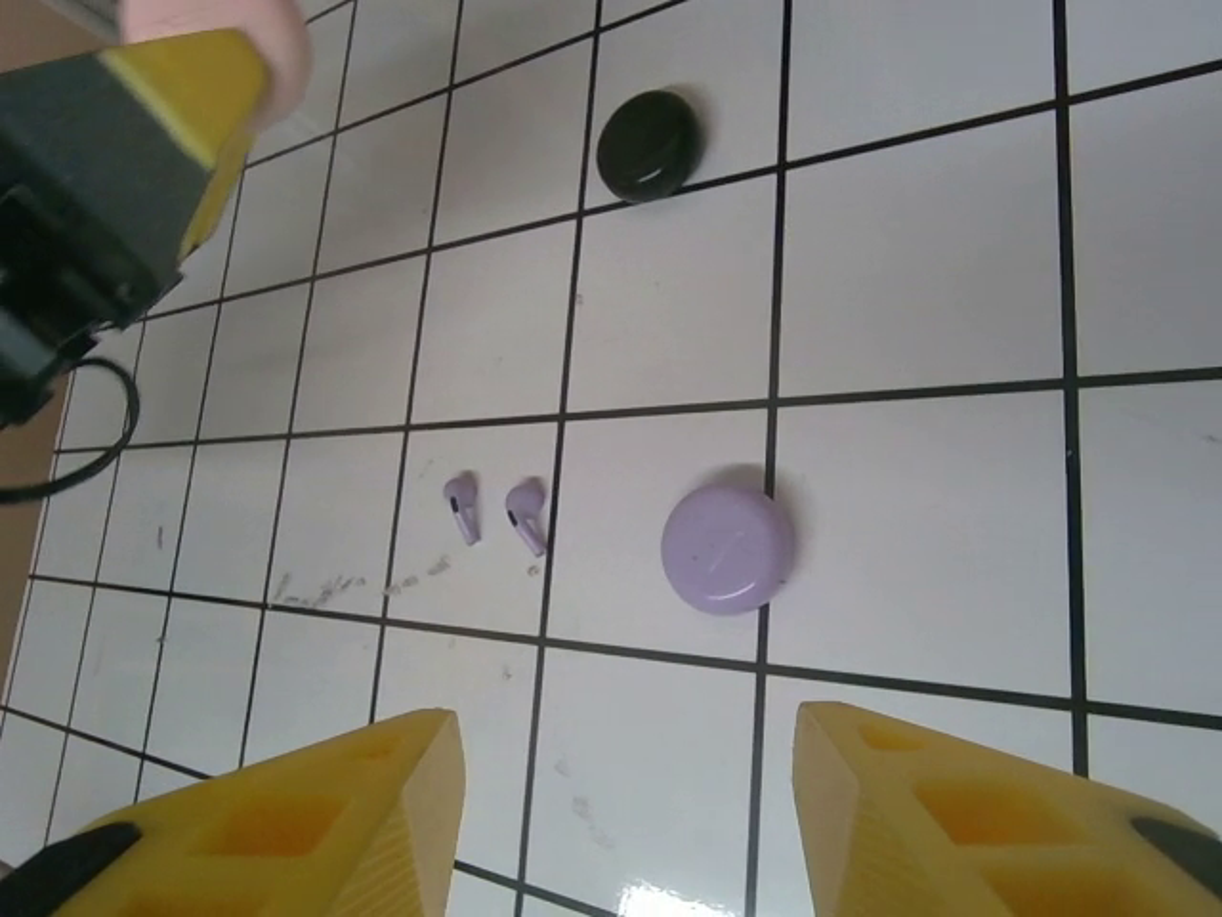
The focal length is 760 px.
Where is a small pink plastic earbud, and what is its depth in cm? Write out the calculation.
Location: (524, 501)
Edge pixels: (526, 482), (526, 543)
Apparent span = 543 - 482 = 61 px
True span: about 2.8 cm
Depth = focal length * true span / apparent span = 760 * 2.8 / 61 = 34.9 cm
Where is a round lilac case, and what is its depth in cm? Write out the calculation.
Location: (728, 539)
Edge pixels: (663, 550), (793, 550)
Apparent span = 793 - 663 = 130 px
True span: about 4.8 cm
Depth = focal length * true span / apparent span = 760 * 4.8 / 130 = 28.1 cm
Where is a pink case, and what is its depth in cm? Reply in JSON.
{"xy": [277, 48], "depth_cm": 21.7}
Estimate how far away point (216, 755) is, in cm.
43.1
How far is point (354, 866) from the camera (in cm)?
5.9
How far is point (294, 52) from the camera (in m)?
0.221
